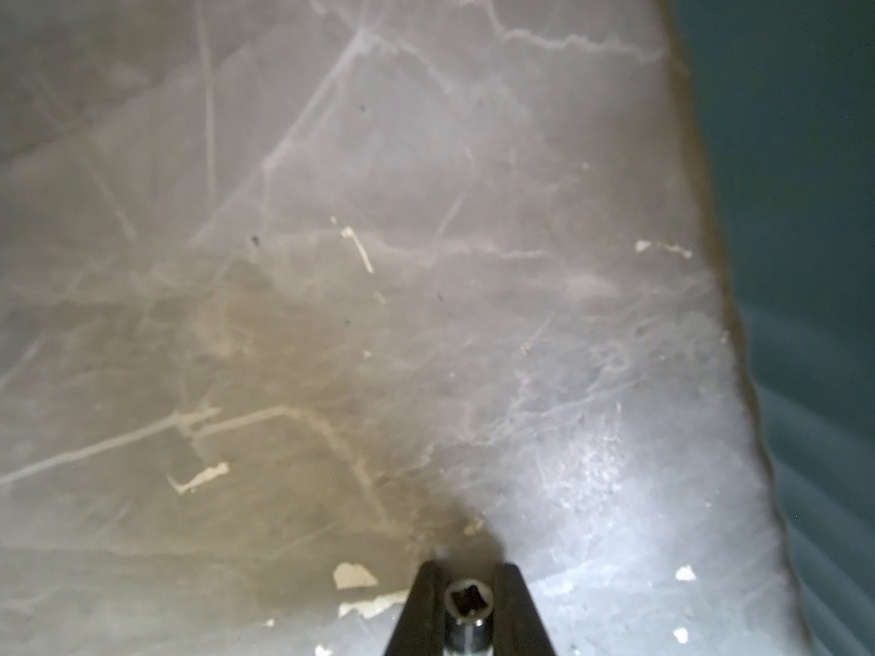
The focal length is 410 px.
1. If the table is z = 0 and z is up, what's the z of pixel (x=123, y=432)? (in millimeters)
Around 0 mm.
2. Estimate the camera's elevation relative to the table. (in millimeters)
Around 83 mm.
